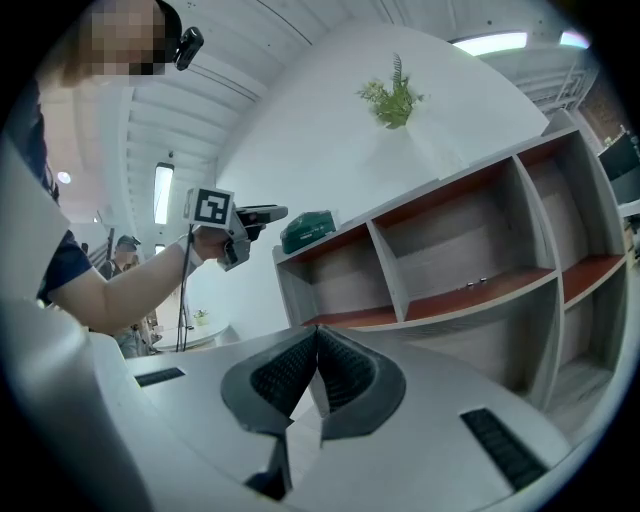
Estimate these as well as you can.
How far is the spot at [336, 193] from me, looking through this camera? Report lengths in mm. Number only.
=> 485
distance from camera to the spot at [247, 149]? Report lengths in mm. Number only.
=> 921
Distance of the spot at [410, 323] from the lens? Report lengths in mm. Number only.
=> 233
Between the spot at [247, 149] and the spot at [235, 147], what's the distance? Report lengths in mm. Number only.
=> 334
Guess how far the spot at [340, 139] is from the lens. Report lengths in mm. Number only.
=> 471
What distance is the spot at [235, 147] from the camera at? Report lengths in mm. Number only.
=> 1088
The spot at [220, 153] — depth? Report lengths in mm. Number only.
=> 1379
